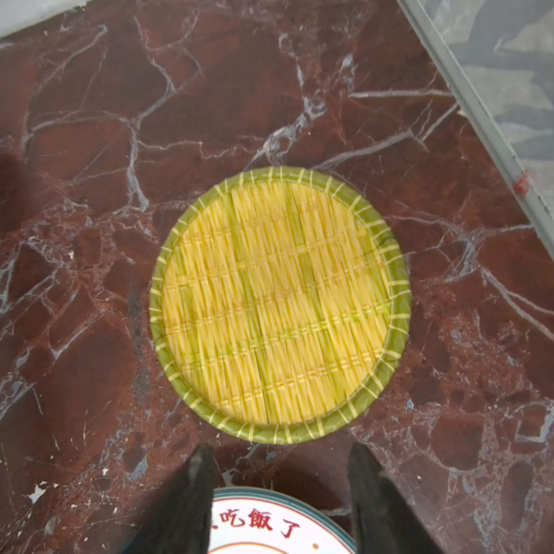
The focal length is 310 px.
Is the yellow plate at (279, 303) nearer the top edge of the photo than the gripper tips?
yes
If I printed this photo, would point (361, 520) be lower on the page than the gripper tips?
yes
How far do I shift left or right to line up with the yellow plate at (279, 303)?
left by 0.1 cm
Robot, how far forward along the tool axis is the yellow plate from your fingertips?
about 13.8 cm
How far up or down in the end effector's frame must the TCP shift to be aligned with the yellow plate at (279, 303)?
down by 3.1 cm
